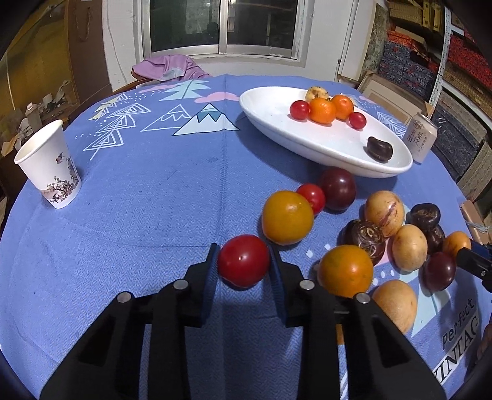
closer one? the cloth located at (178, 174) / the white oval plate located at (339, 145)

the cloth

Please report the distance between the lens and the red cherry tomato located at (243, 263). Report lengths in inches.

approx. 3.9 in

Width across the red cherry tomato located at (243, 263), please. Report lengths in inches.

approx. 1.2 in

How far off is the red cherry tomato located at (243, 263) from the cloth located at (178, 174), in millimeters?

approx. 121 mm

